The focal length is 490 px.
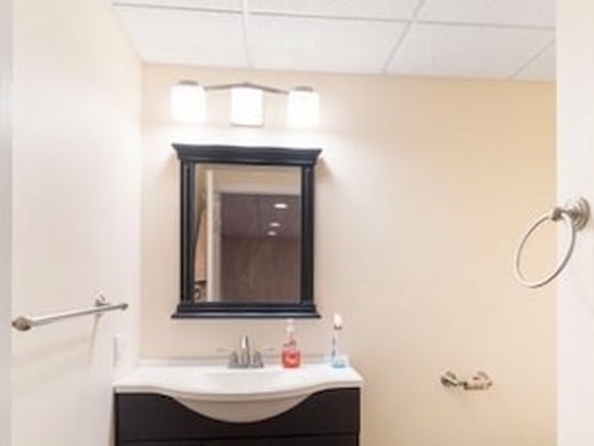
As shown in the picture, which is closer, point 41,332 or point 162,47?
point 41,332

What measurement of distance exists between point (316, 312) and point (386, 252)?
44 centimetres

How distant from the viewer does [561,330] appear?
3.24 ft

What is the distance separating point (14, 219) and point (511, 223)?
6.91 ft

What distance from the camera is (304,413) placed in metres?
1.84

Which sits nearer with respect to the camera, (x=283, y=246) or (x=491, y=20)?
(x=491, y=20)

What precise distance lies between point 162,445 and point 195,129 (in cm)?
138

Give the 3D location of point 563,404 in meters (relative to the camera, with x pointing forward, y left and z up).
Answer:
(0.95, -0.54, -0.37)

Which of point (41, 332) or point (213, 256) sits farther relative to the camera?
point (213, 256)

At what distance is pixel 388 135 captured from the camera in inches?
94.5

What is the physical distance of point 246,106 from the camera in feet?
7.59

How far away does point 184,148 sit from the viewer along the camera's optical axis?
2.29 m

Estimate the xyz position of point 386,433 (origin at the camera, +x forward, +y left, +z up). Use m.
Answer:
(2.22, -0.43, -1.01)

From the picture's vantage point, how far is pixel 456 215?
238cm

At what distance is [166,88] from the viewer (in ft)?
7.70

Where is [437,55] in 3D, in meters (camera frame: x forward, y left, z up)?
(2.23, -0.62, 0.72)

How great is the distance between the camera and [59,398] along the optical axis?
1.32m

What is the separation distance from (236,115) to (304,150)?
1.14ft

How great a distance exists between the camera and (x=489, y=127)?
96.3 inches

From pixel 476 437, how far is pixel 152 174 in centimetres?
197

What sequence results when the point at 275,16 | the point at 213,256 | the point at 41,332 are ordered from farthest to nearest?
1. the point at 213,256
2. the point at 275,16
3. the point at 41,332

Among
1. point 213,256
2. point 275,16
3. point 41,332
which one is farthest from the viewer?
point 213,256

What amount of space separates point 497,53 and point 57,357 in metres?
2.07
